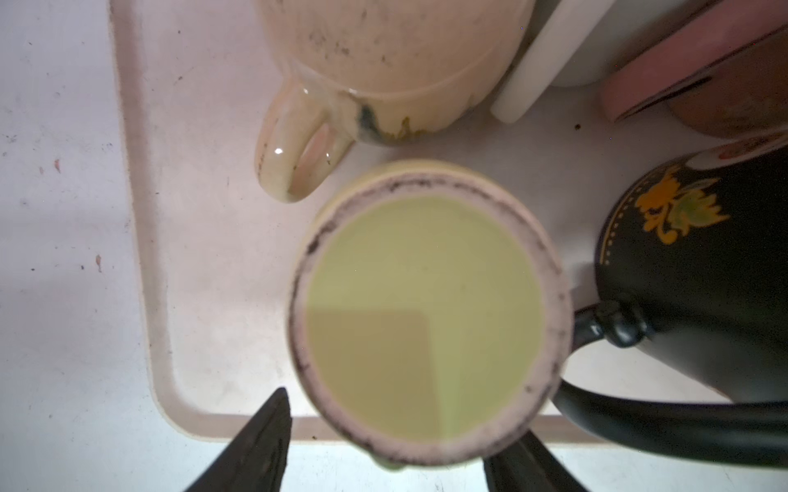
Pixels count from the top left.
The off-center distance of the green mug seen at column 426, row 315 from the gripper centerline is 1.1 centimetres right.
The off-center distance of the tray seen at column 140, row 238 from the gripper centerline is 14.0 centimetres left.
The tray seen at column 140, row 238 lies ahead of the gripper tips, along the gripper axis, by 8.9 centimetres.
